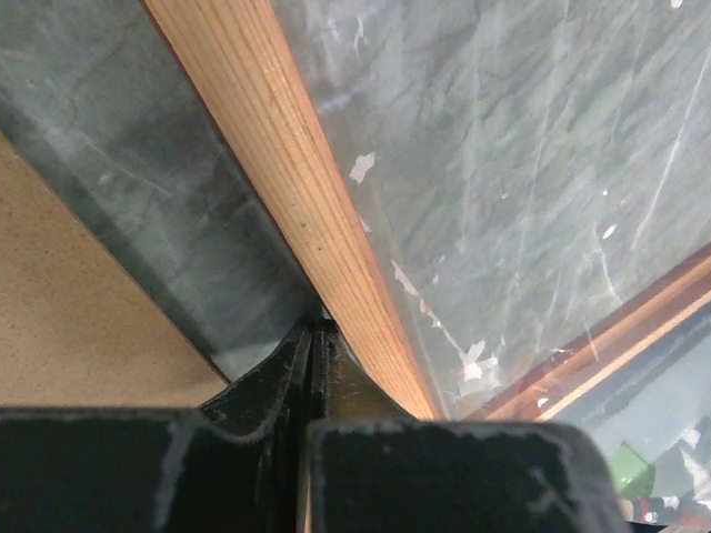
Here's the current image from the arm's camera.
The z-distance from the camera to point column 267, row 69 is 8.9 cm.
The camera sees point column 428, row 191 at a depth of 14.3 cm.
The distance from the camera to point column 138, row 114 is 9.0 cm.
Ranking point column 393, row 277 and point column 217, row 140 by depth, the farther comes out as point column 393, row 277.
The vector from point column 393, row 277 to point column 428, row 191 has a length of 3.1 cm.
